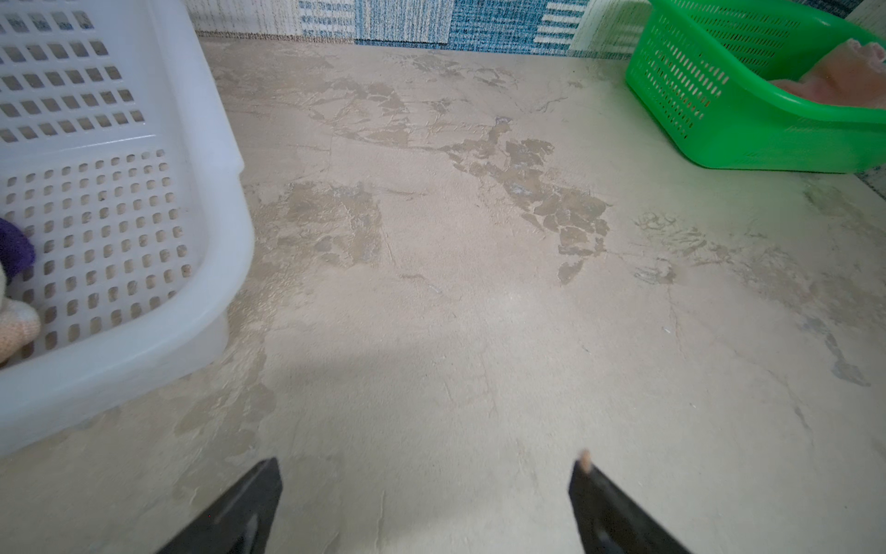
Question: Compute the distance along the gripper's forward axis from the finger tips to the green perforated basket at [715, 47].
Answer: 0.302 m.

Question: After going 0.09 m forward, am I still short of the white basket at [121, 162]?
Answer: Yep.

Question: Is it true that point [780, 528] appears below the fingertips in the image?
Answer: Yep.

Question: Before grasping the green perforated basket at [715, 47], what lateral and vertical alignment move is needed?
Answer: Right: 0.294 m, up: 0.132 m.

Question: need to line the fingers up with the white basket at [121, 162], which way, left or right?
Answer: Left.

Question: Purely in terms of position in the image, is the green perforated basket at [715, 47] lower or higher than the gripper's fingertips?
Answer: Higher.

